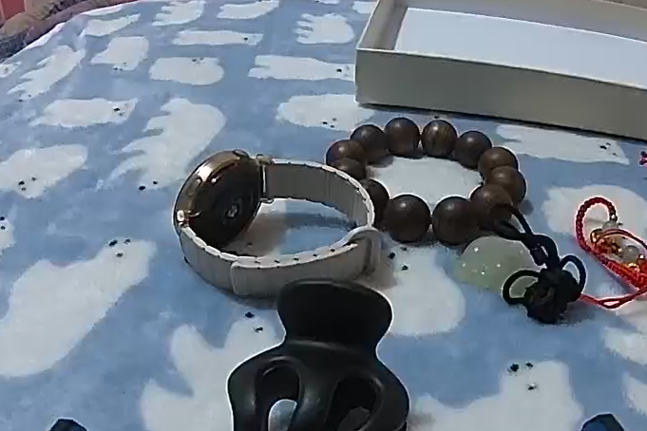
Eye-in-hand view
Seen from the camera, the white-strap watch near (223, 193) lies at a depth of 23 cm.
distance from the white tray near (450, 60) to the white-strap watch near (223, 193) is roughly 17 cm
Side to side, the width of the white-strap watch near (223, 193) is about 8 cm.
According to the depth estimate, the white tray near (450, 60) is 32 cm from the camera.
